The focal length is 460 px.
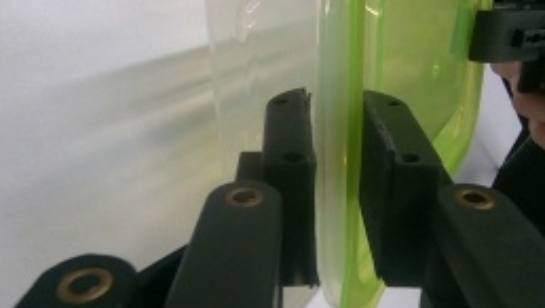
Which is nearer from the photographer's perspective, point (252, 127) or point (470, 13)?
point (252, 127)

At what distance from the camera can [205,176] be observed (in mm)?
166

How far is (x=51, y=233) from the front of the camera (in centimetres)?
12.4

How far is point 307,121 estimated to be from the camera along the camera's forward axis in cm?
10.1

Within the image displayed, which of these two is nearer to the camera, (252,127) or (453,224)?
(453,224)

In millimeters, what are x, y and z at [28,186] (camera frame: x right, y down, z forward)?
(-63, 8, 122)

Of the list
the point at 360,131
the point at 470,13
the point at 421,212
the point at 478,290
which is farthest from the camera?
the point at 470,13

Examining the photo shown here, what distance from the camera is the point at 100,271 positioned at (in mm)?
63

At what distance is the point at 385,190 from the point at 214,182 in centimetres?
9.3

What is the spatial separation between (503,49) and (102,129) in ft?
0.562

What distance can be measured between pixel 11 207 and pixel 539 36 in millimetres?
216

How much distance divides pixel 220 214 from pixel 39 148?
0.256ft

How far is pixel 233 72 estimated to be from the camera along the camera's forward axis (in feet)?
0.520

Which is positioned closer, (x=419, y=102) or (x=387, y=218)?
(x=387, y=218)

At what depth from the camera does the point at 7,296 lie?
11.2cm

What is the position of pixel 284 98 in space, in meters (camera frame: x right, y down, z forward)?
(0.003, -0.014, 0.116)

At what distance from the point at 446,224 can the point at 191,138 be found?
110 mm

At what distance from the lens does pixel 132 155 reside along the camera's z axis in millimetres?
146

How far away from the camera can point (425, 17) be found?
7.21 inches

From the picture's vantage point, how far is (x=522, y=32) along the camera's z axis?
198mm

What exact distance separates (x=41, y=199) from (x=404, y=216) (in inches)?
3.68

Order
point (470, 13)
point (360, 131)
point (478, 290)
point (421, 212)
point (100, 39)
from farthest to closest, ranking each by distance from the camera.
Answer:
point (470, 13), point (100, 39), point (360, 131), point (421, 212), point (478, 290)

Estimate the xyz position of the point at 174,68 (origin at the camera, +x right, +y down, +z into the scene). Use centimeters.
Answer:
(-3.5, -3.1, 16.8)
